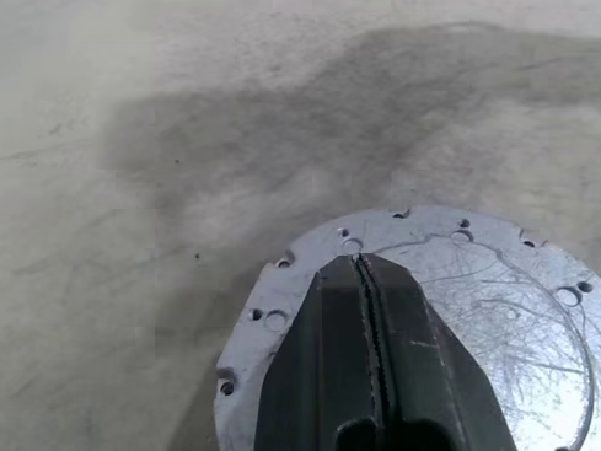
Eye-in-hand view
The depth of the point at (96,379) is 13.5 centimetres.
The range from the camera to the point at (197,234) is 17.0 centimetres.
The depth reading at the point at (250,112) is 21.8 centimetres.
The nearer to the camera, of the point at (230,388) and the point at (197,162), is the point at (230,388).
